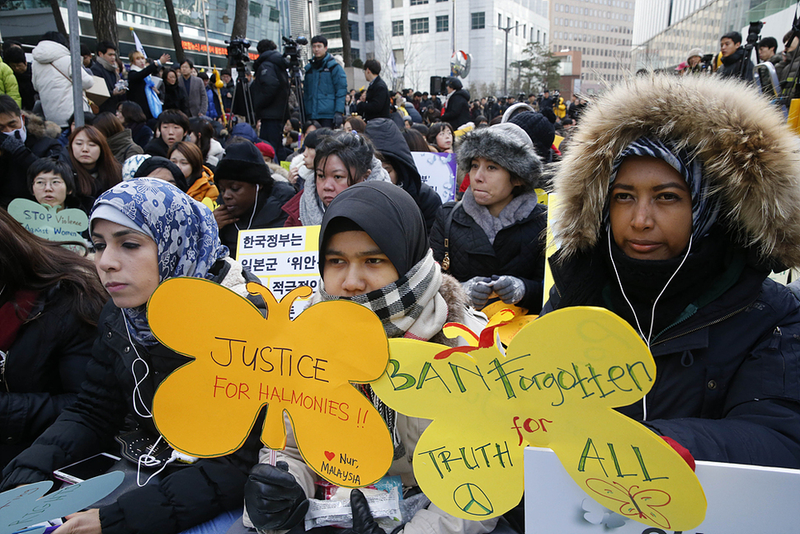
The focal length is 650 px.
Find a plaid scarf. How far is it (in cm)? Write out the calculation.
Pixel: (403, 319)
Endpoints: (395, 458), (428, 250)
Span in the image = sqrt((428 - 395)^2 + (458 - 250)^2) = 211 px
Physical span ≈ 40.1 cm
Depth = focal length * physical span / span in the image = 650 * 40.1 / 211 = 123.5 cm
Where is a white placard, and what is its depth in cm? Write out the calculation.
Pixel: (282, 259)
Endpoints: (239, 233), (318, 281)
Span in the image = sqrt((318 - 239)^2 + (281 - 233)^2) = 92 px
Physical span ≈ 29.6 cm
Depth = focal length * physical span / span in the image = 650 * 29.6 / 92 = 209.1 cm
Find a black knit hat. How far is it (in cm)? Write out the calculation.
Pixel: (243, 165)
Endpoints: (220, 159), (270, 172)
Span in the image = sqrt((270 - 220)^2 + (172 - 159)^2) = 52 px
Physical span ≈ 19.4 cm
Depth = focal length * physical span / span in the image = 650 * 19.4 / 52 = 242.5 cm
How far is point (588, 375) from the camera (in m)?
0.943
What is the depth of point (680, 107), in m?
1.181
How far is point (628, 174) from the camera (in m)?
1.221
